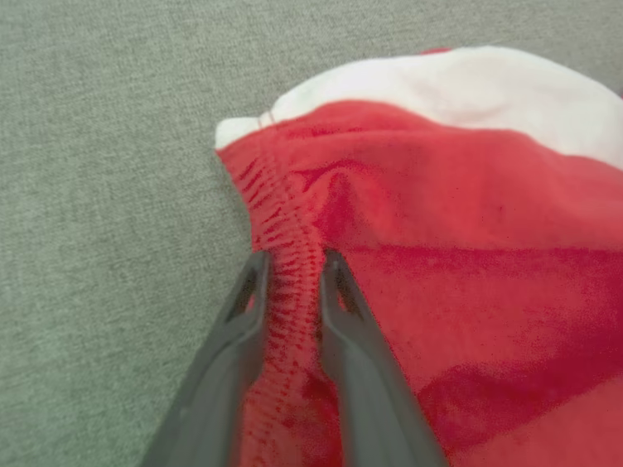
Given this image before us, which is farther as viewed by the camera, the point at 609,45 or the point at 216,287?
the point at 609,45

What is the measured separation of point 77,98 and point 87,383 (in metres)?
0.095

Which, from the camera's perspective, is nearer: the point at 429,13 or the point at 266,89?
the point at 266,89

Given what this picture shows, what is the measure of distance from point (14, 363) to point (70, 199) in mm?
50

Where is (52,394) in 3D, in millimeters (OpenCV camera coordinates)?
(-71, 45, 104)

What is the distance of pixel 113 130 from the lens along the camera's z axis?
0.133m

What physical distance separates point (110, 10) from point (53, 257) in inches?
3.94

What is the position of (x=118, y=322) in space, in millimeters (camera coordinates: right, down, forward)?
(-57, 26, 114)

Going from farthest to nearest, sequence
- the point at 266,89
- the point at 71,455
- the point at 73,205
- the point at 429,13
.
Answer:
the point at 429,13 > the point at 266,89 > the point at 73,205 > the point at 71,455

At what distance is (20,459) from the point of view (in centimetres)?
9.8

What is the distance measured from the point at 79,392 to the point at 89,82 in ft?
0.340

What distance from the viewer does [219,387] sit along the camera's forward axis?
0.065 meters

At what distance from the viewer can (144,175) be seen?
5.11 inches

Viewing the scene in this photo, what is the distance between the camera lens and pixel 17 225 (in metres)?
0.115

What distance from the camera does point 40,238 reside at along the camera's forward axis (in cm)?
11.6

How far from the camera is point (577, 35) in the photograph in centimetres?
20.5

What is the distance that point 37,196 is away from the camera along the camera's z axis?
0.120 metres

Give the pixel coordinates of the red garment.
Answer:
[546,309]
